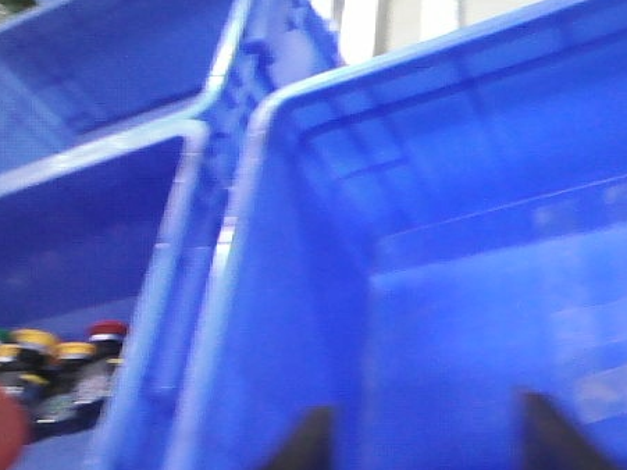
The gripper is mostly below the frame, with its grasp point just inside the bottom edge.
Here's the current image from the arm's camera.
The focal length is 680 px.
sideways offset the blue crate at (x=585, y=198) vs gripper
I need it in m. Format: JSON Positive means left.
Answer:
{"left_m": -0.127}
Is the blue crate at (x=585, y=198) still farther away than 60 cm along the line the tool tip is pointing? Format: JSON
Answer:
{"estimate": false}
